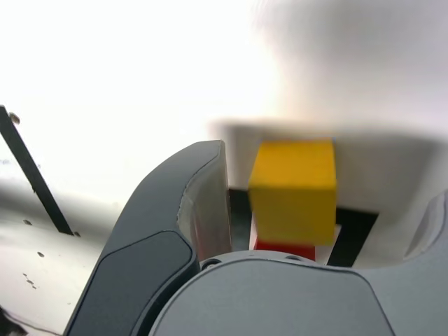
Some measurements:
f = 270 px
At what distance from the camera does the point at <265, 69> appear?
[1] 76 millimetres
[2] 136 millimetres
2
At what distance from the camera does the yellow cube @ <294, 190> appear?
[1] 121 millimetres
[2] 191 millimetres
1
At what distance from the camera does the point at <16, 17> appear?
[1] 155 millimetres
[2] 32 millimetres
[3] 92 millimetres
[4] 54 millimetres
1
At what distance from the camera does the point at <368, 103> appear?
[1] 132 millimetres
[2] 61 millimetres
1
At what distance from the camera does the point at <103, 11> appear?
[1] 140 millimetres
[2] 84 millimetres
1
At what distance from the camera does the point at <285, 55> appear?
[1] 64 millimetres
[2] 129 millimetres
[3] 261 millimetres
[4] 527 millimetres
2
